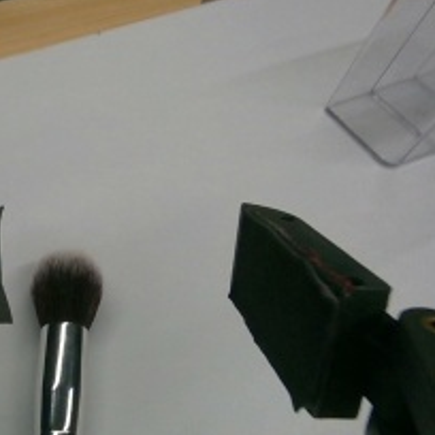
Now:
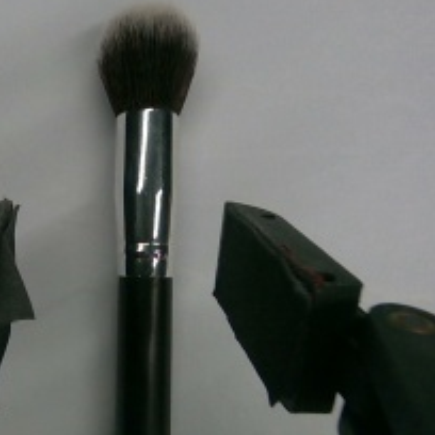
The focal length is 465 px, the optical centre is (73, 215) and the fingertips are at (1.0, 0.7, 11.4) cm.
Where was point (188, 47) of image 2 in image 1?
[94, 281]
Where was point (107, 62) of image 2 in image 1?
[36, 289]
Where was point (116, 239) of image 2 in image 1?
[33, 431]
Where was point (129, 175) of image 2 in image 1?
[47, 375]
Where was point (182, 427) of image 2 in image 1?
out of view
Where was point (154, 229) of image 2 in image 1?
[66, 420]
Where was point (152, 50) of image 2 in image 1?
[67, 280]
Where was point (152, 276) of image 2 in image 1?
out of view
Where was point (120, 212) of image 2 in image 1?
[38, 406]
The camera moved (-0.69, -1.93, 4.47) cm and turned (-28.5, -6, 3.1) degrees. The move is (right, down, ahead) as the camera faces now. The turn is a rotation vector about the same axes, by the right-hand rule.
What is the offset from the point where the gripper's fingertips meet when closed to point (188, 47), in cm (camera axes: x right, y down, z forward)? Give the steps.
Match in image 1: (94, 281)
Lens distortion: small
Without the rotation = (94, 281) rotated by (28.5, 6, -3.1) degrees = (144, 38)
Disparity in x = 144 - 188 = -44 px
Pixels from centre = 144 - 73 = 71 px
Depth = (focal length × move right - pixels from centre × move ahead) / disparity = (465 × (-0.69) - 71 × 4.47) / (-44) = (-320.85 - 317.37) / (-44) = -638.22 / (-44) = 14.5 cm
Right of the camera = (x - centre x) × depth / focal length = (188 - 73) × 14.5 / 465 = 3.6 cm
Down from the camera = (y - centre y) × depth / focal length = (47 - 215) × 14.5 / 465 = -5.2 cm
Offset = (right, down, depth) - fingertips = (3.6, -5.2, 14.5) - (1.0, 0.7, 11.4) = (2.6, -5.9, 3.1) cm
Between the fingers? no
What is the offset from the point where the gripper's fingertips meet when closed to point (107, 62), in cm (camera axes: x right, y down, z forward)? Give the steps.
Match in image 1: (36, 289)
Lens distortion: small
Without the rotation = (36, 289) rotated by (28.5, 6, -3.1) degrees = (83, 51)
Disparity in x = 83 - 107 = -24 px
Pixels from centre = 83 - 73 = 10 px
Depth = (focal length × move right - pixels from centre × move ahead) / disparity = (465 × (-0.69) - 10 × 4.47) / (-24) = (-320.85 - 44.7) / (-24) = -365.55 / (-24) = 15.2 cm
Right of the camera = (x - centre x) × depth / focal length = (107 - 73) × 15.2 / 465 = 1.1 cm
Down from the camera = (y - centre y) × depth / focal length = (62 - 215) × 15.2 / 465 = -5.0 cm
Offset = (right, down, depth) - fingertips = (1.1, -5.0, 15.2) - (1.0, 0.7, 11.4) = (0.1, -5.7, 3.8) cm
Between the fingers? no
